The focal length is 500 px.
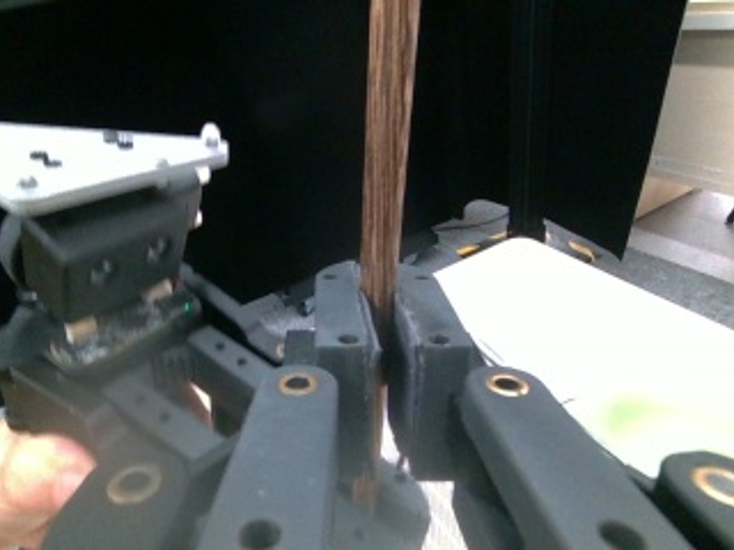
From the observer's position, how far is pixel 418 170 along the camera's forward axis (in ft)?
5.21

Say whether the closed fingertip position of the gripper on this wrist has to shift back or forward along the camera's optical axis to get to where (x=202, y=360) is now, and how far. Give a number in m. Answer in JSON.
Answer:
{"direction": "forward", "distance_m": 0.050}

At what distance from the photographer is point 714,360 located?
0.43 metres

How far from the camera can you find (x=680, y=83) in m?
1.48

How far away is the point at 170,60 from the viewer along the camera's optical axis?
1.03 metres

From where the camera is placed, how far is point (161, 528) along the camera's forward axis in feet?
0.15

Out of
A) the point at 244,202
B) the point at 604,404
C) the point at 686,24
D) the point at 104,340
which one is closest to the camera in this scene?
the point at 104,340

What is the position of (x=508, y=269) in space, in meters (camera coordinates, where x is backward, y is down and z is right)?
(-0.595, -0.007, 0.163)

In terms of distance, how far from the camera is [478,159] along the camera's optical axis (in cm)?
169.4

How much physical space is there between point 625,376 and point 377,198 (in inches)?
16.38

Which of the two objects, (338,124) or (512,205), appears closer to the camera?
(338,124)

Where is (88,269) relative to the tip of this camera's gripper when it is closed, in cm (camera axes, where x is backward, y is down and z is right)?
(-2.3, -0.8, -7.9)

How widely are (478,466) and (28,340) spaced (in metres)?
0.14

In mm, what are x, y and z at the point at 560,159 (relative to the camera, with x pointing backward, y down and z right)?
(-1504, -340, 564)

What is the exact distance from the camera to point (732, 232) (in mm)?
1747

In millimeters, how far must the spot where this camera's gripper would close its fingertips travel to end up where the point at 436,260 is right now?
1697

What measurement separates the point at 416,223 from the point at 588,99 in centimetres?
60.9

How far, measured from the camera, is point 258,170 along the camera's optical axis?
49.74 inches

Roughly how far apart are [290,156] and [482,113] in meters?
0.68

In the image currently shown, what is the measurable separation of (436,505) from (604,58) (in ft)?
4.15

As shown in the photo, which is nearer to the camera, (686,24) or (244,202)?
(244,202)

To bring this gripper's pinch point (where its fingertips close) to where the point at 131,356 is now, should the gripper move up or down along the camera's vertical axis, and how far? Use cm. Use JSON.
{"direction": "down", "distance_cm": 1.9}

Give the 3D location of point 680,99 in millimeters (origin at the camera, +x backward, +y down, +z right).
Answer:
(-1493, -504, 894)

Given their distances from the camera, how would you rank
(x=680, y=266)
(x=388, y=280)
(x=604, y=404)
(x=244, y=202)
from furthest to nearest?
(x=680, y=266) > (x=244, y=202) > (x=604, y=404) > (x=388, y=280)

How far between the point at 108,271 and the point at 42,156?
3.8cm

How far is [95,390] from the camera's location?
0.13m

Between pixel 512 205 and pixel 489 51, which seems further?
pixel 512 205
